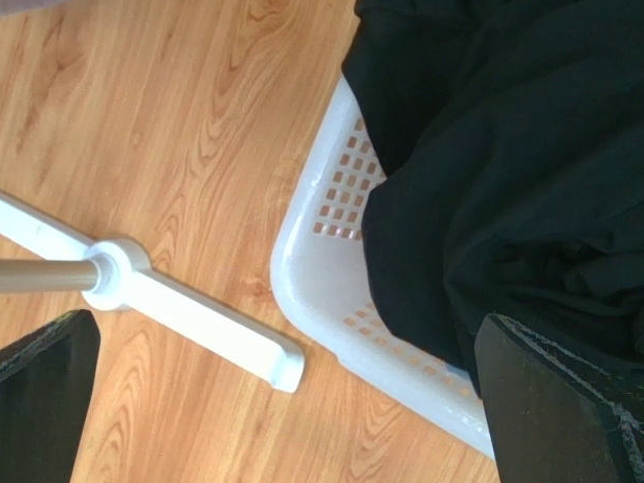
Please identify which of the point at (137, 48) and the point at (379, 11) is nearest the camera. the point at (379, 11)
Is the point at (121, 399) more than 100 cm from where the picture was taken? no
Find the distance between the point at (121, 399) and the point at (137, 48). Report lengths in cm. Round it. 29 cm
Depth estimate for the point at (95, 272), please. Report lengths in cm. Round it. 52 cm
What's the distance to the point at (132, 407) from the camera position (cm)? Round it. 56 cm
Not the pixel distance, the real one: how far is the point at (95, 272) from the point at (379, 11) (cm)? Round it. 30 cm
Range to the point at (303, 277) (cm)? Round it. 39 cm
